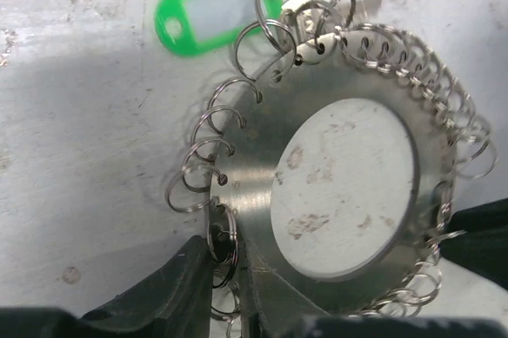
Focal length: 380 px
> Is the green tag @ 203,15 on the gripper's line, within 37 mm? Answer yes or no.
No.
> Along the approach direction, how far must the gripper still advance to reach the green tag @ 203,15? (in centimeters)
5.3 cm.
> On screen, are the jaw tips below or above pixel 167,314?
Above.
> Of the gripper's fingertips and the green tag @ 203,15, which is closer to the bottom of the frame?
The gripper's fingertips.
